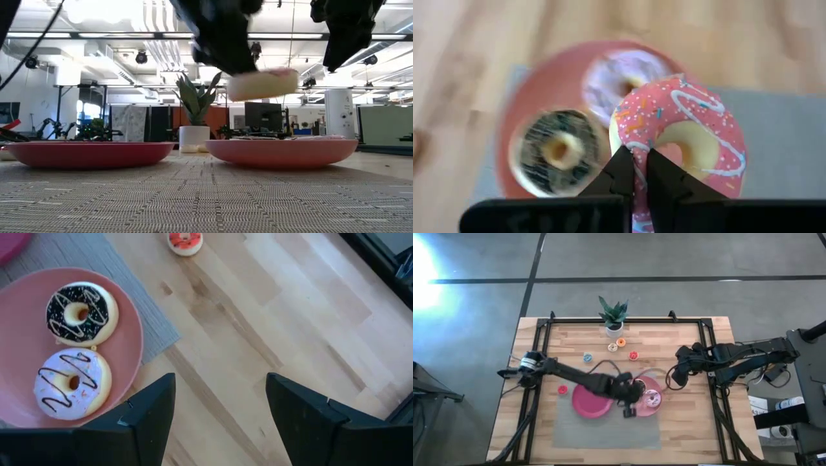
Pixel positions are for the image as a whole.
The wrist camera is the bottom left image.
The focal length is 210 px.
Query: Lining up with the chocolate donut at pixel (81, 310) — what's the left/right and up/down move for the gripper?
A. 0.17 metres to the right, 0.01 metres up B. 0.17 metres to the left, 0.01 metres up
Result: B.
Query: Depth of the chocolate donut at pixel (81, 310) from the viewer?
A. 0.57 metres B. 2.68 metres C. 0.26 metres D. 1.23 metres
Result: C.
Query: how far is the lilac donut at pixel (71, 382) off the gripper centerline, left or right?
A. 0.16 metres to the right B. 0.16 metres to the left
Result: B.
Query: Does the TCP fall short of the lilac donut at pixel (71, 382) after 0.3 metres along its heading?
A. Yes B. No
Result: B.
